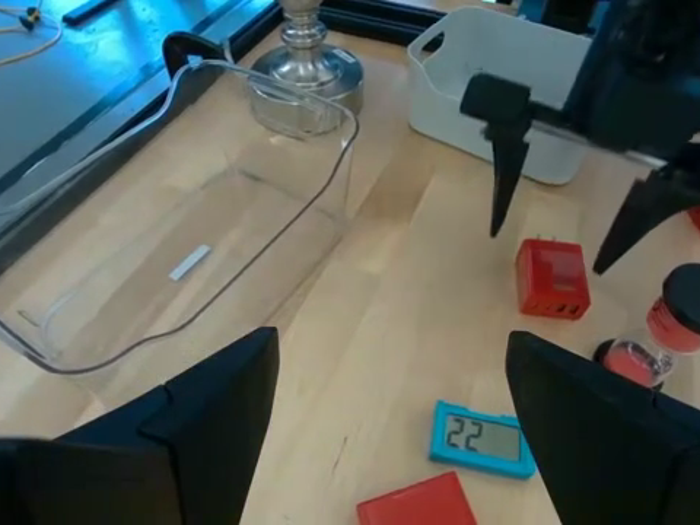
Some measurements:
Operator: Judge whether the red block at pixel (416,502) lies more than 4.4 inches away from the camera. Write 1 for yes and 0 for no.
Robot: 1
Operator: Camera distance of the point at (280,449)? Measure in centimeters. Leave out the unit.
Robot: 30.0
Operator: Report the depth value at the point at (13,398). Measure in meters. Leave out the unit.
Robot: 0.319
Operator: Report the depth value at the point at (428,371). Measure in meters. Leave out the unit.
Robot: 0.335
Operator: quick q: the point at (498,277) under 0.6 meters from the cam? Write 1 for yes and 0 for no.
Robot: 1
